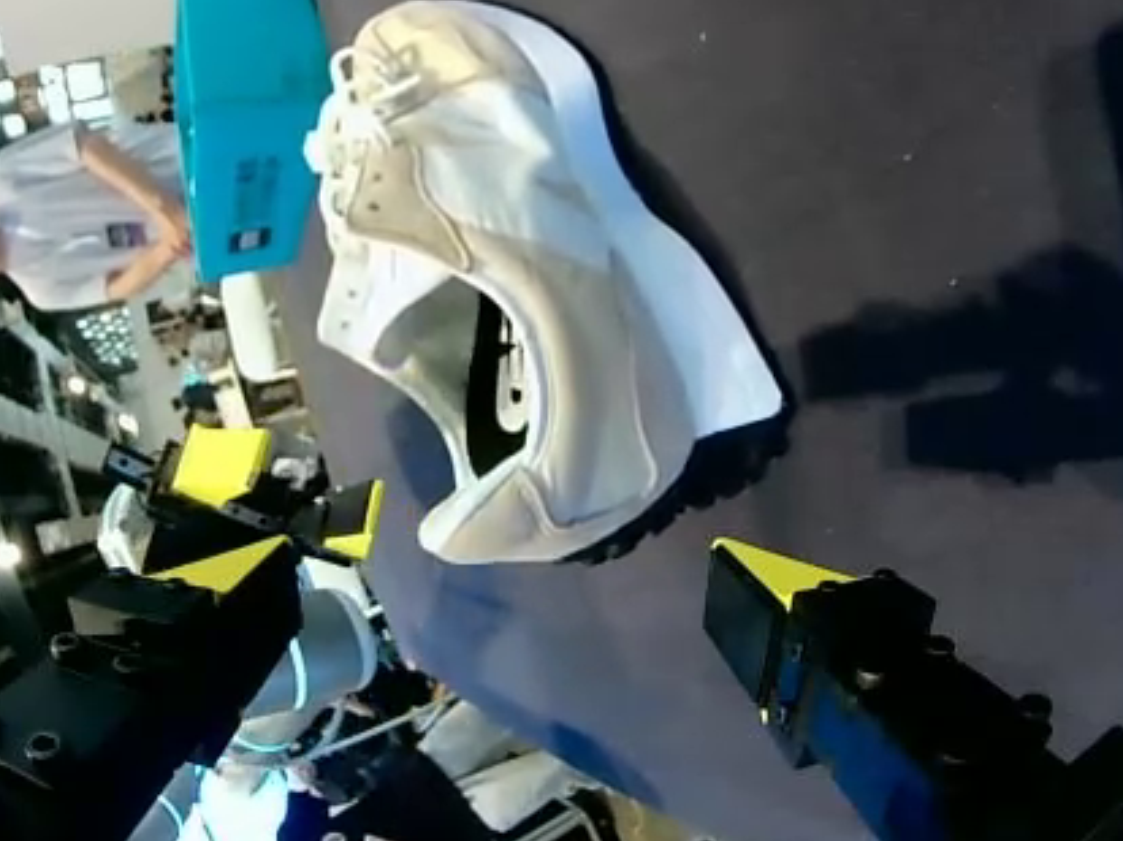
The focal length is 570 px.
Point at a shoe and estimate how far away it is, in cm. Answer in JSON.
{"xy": [457, 204], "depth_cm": 17.5}
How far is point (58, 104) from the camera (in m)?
4.764
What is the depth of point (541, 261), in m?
0.172
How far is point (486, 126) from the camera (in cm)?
19.7
